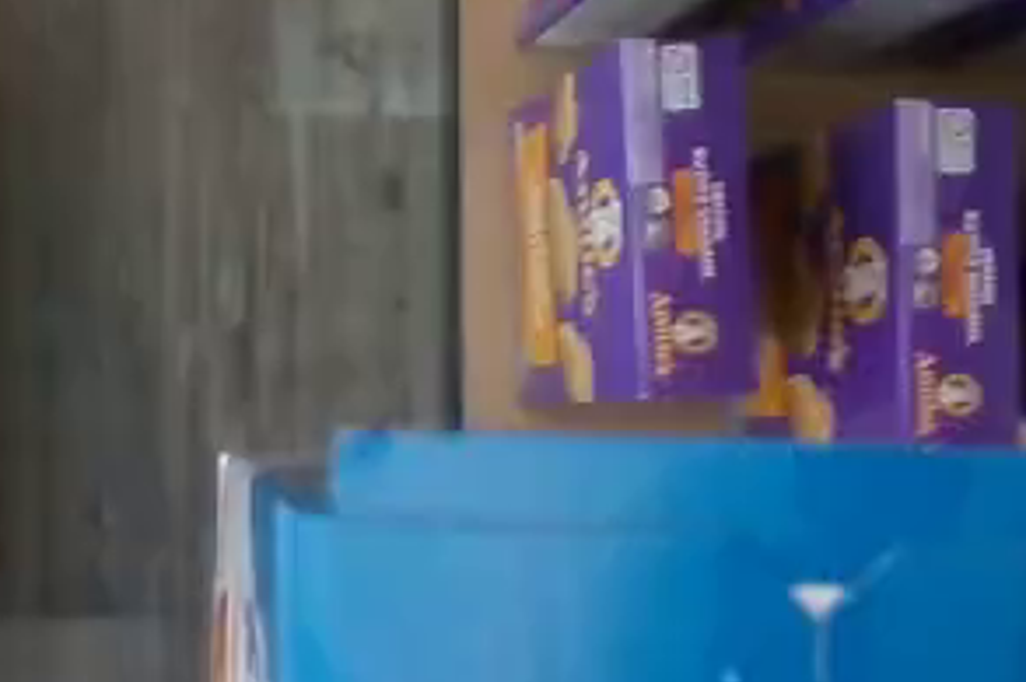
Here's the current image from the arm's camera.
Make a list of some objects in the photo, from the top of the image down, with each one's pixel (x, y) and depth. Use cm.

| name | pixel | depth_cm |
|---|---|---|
| purple snack box | [632, 176] | 79.8 |
| purple snack box | [922, 320] | 80.3 |

